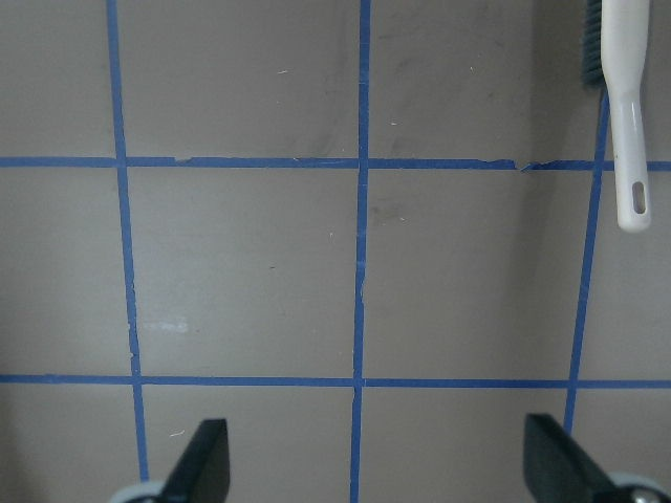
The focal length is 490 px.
<question>In the image seen by the wrist camera, must the arm shift upward or downward to aim at the white brush handle?</question>
<answer>up</answer>
<question>Does aligning the hand with the white brush handle involve moving right? (Y/N)</question>
<answer>Y</answer>
<question>What distance along the pointing axis separates the jaws from the white brush handle?</question>
<answer>approximately 279 mm</answer>
